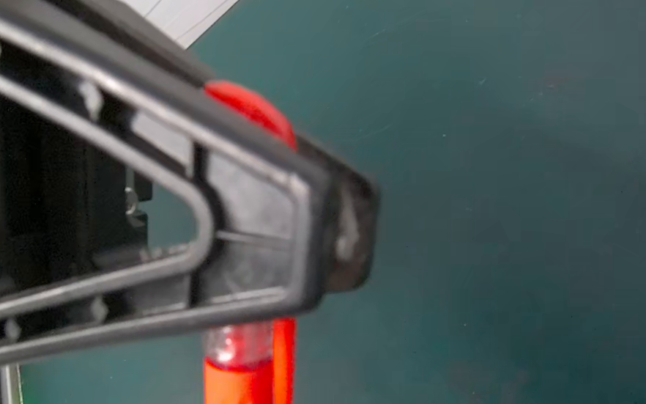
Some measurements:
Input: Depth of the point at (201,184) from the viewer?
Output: 2.6 inches
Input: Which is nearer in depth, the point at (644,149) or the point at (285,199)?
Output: the point at (285,199)
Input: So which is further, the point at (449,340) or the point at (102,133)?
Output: the point at (449,340)
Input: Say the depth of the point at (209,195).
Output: 2.6 inches
